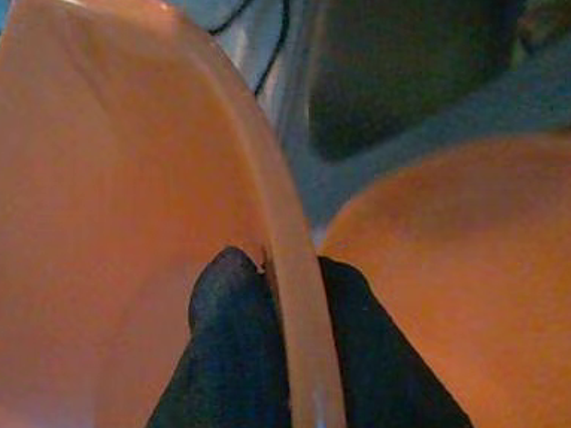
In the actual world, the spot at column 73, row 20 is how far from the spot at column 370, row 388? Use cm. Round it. 10 cm.
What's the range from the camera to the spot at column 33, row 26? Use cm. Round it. 14 cm.
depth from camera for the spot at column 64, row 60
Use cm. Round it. 14 cm.
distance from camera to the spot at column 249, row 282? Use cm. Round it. 8 cm.
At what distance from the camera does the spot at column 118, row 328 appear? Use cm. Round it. 18 cm.
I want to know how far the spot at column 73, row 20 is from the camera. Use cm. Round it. 13 cm.
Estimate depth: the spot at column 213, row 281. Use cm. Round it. 8 cm.
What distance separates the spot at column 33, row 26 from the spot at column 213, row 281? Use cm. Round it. 9 cm.
